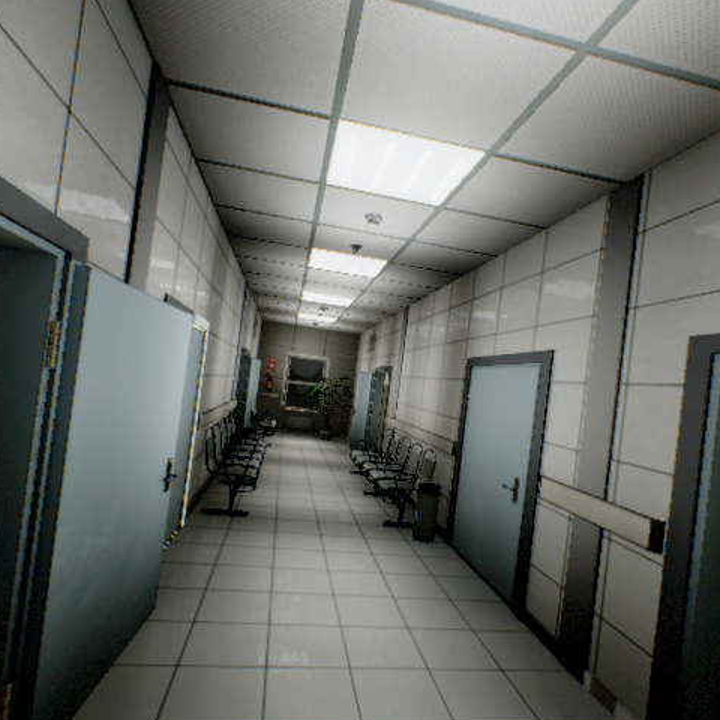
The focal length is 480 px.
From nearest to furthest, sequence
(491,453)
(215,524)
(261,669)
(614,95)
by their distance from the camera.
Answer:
(614,95) → (261,669) → (491,453) → (215,524)

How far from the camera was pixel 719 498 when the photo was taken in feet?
7.51

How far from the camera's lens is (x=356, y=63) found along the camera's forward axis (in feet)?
7.98

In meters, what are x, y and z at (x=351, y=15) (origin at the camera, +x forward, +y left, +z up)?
(2.15, 0.03, 1.49)

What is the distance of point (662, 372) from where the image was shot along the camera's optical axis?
2695mm

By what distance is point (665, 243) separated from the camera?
2.83 metres

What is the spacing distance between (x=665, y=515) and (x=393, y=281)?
5149 mm

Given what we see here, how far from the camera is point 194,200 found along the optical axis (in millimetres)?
4002

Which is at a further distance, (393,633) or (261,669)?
(393,633)

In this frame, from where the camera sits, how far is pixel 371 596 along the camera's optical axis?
3.89 m

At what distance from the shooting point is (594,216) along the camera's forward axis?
3.58 m

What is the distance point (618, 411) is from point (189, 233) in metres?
3.46

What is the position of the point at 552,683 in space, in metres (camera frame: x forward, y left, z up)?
(2.91, -1.22, -2.04)

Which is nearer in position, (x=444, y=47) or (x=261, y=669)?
(x=444, y=47)

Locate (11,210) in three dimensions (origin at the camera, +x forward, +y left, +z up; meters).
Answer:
(1.51, 1.06, 0.45)

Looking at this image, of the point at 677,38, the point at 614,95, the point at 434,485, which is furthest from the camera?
the point at 434,485

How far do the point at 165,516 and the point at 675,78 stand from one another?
378cm

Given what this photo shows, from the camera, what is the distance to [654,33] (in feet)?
6.50

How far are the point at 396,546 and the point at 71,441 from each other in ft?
13.2

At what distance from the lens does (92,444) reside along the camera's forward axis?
6.91 ft

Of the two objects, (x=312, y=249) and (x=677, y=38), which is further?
(x=312, y=249)

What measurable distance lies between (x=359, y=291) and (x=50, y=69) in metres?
6.60

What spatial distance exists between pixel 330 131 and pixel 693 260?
2273 mm
